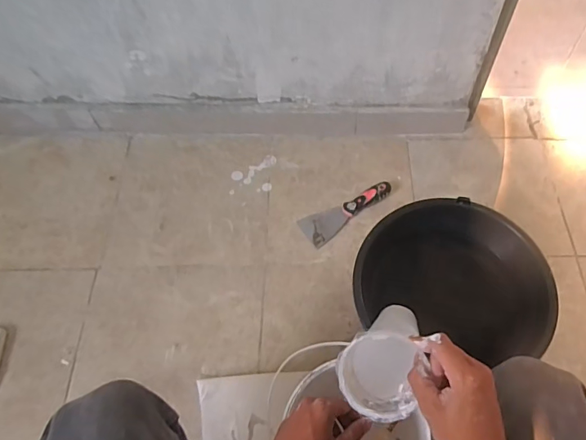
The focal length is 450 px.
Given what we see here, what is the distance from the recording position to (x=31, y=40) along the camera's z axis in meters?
0.811

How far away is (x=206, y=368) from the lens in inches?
29.16

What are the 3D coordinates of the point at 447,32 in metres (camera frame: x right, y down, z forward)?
(0.270, -0.323, 0.758)

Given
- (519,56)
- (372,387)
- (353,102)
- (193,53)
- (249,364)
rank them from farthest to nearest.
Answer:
(519,56) → (353,102) → (193,53) → (249,364) → (372,387)

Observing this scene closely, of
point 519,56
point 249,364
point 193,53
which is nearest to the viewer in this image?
point 249,364

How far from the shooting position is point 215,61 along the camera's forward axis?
83.3 cm

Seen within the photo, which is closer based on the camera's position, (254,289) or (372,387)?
(372,387)

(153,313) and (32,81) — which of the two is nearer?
(153,313)

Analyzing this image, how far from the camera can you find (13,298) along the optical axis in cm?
80.3

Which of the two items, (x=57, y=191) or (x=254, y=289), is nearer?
(x=254, y=289)

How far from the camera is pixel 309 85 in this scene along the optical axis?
87.4cm

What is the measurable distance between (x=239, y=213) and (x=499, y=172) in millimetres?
532

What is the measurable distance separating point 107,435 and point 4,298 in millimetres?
476

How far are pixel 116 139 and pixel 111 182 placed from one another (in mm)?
104

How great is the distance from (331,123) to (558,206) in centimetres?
48.8

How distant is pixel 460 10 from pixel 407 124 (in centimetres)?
25.1

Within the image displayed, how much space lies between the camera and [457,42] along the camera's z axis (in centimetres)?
77.3

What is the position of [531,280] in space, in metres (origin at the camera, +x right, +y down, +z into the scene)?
(0.341, 0.086, 0.597)

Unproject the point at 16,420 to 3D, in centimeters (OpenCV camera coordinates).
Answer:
(-40.3, 29.9, 71.6)

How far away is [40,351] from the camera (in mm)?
763

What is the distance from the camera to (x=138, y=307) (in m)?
0.794

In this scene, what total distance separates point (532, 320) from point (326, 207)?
42.4 cm

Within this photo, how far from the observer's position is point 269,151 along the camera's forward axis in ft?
3.086
